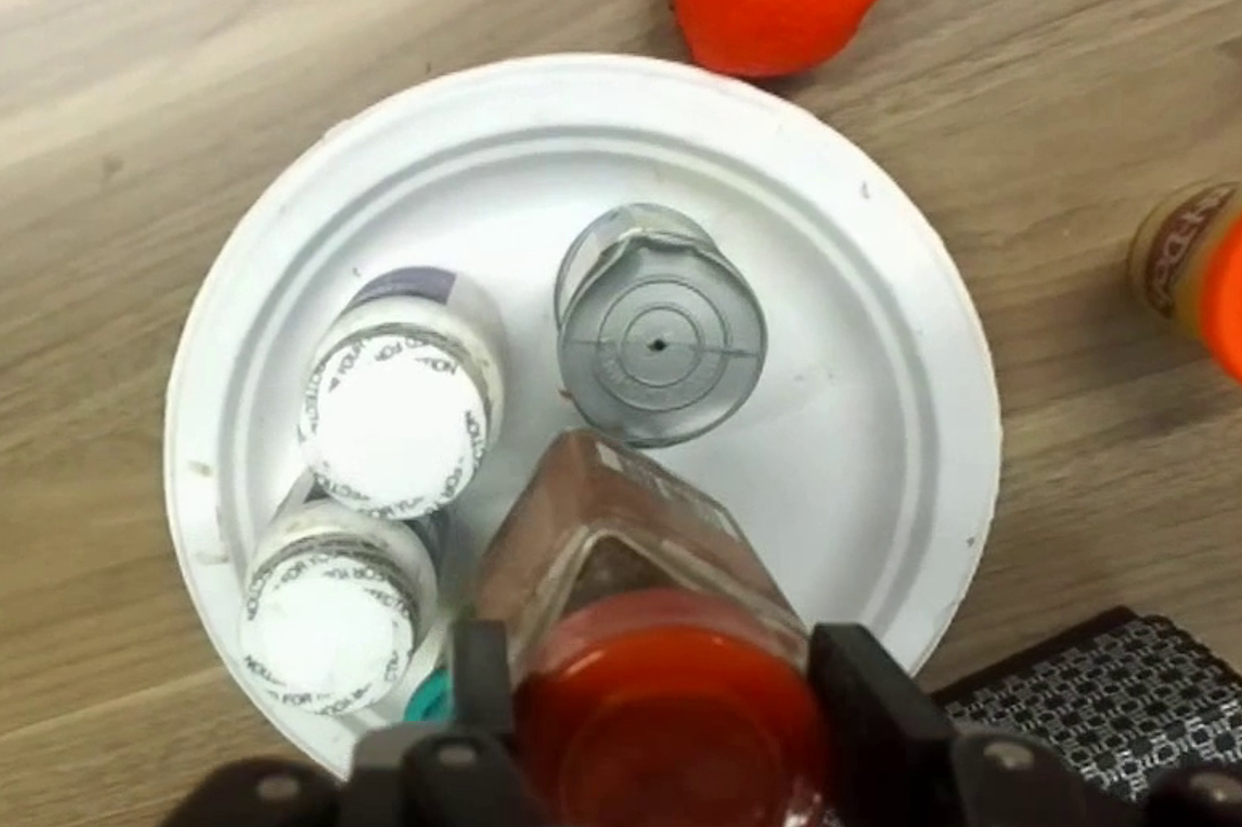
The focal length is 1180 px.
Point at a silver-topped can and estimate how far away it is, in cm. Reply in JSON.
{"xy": [661, 317], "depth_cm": 25.2}
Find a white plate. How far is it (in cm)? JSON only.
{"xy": [461, 180], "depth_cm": 29.7}
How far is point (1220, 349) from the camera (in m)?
0.259
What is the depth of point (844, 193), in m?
0.280
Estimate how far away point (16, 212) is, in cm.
31.6
